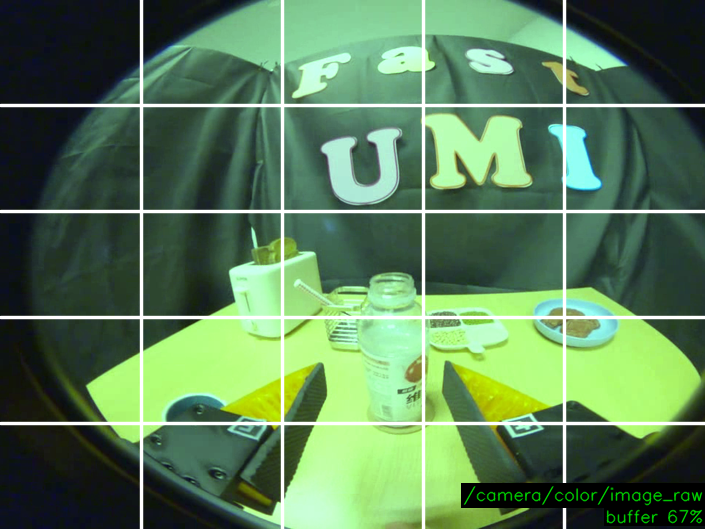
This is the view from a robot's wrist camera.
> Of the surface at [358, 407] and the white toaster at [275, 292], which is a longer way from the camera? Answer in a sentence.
In this photo, of the surface at [358, 407] and the white toaster at [275, 292], the more distant one is the white toaster at [275, 292].
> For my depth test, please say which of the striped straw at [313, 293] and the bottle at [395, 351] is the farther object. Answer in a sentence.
As for the striped straw at [313, 293] and the bottle at [395, 351], the farther away is the striped straw.
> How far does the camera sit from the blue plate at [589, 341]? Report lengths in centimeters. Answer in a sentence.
By my estimate, the blue plate at [589, 341] is 20.8 cm from the camera.
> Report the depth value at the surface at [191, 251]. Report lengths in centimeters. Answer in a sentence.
Seen from the camera, the surface at [191, 251] lies at a depth of 70.4 cm.
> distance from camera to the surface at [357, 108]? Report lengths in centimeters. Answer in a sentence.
The photo places the surface at [357, 108] at a depth of 72.0 cm.
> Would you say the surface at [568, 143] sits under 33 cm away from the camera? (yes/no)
no
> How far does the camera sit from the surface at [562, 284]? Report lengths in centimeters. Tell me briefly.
The surface at [562, 284] is at a depth of 52.6 cm.
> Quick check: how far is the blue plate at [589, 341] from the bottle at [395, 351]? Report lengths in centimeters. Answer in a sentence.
The real-world distance between the blue plate at [589, 341] and the bottle at [395, 351] is approximately 32.7 cm.
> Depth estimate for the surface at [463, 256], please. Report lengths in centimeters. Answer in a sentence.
Along the camera's viewing axis, the surface at [463, 256] is 67.1 cm out.
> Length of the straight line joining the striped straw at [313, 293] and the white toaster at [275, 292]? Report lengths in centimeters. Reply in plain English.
Straight-line distance, the striped straw at [313, 293] to the white toaster at [275, 292]: 12.3 cm.
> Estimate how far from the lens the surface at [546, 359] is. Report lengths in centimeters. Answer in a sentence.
The surface at [546, 359] lies at roughly 23.6 cm from the camera.
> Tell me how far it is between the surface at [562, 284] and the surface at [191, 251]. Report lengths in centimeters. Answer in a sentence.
The distance separating the surface at [562, 284] and the surface at [191, 251] is roughly 122.4 cm.
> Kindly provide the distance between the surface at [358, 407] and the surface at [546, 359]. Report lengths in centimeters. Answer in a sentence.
The surface at [358, 407] and the surface at [546, 359] sit about 27.3 cm from each other.
